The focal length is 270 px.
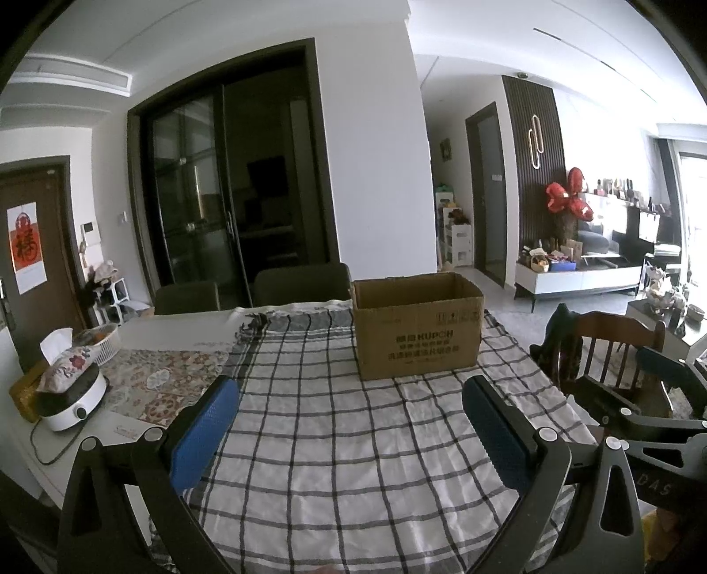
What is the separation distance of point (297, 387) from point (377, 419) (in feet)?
0.578

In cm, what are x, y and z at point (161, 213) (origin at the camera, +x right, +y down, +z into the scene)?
(-144.4, -66.2, 163.0)

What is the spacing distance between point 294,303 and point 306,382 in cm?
44.7

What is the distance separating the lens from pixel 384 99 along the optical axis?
1265 millimetres

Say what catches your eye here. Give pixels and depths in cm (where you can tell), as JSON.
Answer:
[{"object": "open brown cardboard box", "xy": [418, 326], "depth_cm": 44.8}, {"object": "checked cloth", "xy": [345, 441], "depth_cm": 36.2}, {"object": "white basket", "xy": [103, 342]}, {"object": "tissue pack", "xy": [68, 368]}]

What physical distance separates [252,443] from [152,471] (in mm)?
376

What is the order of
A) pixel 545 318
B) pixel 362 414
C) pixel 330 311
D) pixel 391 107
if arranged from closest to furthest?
pixel 362 414 → pixel 330 311 → pixel 391 107 → pixel 545 318

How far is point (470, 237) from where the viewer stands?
3.466m

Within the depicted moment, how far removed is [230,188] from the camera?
1591 millimetres

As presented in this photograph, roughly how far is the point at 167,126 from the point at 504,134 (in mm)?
3013

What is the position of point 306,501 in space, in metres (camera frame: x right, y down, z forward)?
(-0.055, 0.252, 0.269)

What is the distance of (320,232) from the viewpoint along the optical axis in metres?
1.670

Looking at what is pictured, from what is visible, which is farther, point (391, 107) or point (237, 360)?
point (391, 107)

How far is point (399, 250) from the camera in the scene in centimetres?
160.1

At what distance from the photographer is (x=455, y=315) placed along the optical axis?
0.440 metres

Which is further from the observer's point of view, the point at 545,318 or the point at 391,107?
the point at 545,318

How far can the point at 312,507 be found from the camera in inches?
10.26

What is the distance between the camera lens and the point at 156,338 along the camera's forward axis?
757mm
